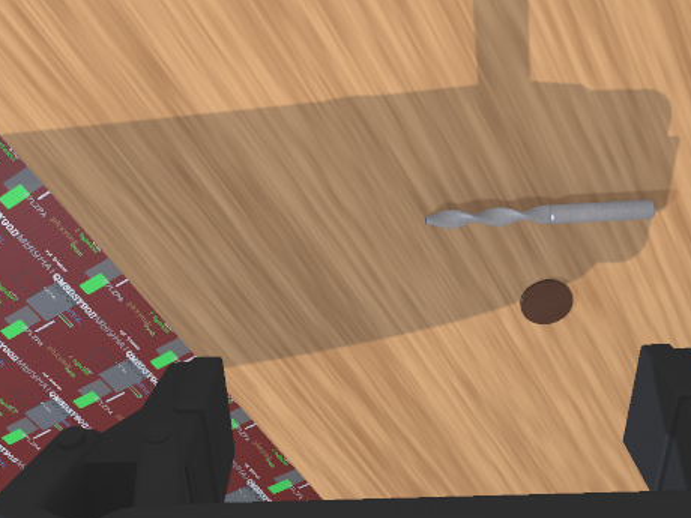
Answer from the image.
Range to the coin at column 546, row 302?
Roughly 30.6 centimetres
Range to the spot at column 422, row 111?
Roughly 26.4 centimetres
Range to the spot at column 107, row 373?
Roughly 132.9 centimetres
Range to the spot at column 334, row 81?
Roughly 25.9 centimetres
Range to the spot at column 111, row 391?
Roughly 135.3 centimetres
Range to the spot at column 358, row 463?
Roughly 36.5 centimetres
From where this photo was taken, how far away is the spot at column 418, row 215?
Roughly 28.7 centimetres
